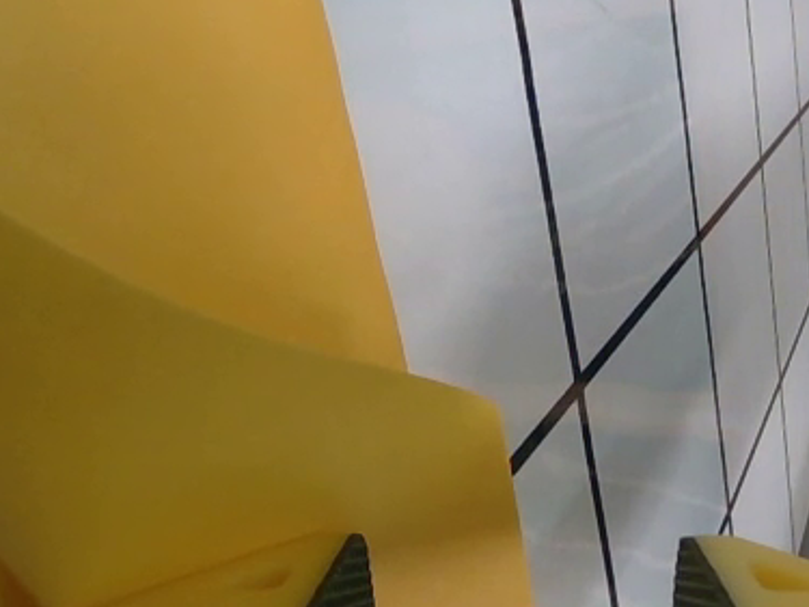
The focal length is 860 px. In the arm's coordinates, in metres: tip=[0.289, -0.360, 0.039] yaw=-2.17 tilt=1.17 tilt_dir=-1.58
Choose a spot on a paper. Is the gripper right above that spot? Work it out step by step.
Paper: pixel (104, 234)
Going straight down, the gripper lands at: (379, 552)
Offset right in the image ≈ -0.032 m
Offset up in the image ≈ 0.036 m
Image right, in the arm's axes = (cos(yaw), sin(yaw)) = (cos(-2.17), sin(-2.17)) = (-0.564, -0.826)
Image up, in the arm's axes = (-sin(yaw), cos(yaw)) = (0.826, -0.564)
Move = offset right * image right + offset up * image up = -0.032 * (-0.564, -0.826) + 0.036 * (0.826, -0.564) = (0.048, 0.006) m
Goal = tip + move = (0.289, -0.360) + (0.048, 0.006) = (0.337, -0.354) m
Distance to move = sqrt(0.048^2 + 0.006^2) = 0.048 m
Lined up (within 0.02 m)? 0.048 >= 0.02, so no
